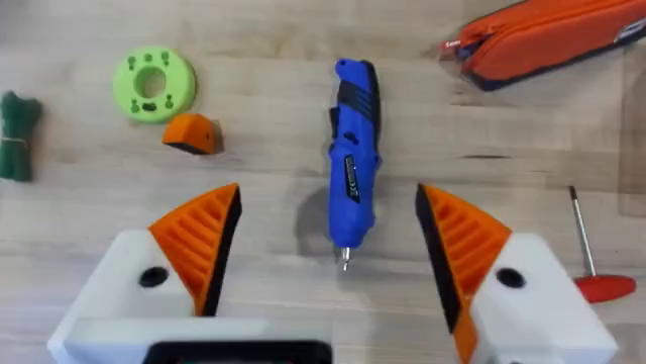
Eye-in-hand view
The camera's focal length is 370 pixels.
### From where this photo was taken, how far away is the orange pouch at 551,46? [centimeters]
About 35.4 centimeters.

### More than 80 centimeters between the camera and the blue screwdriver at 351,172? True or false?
False.

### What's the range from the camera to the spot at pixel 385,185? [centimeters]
About 41.9 centimeters.

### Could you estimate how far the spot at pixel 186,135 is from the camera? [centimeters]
About 34.7 centimeters.

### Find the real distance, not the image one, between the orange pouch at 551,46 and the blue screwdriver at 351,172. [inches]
About 8.9 inches.

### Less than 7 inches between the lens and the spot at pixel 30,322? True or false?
False.

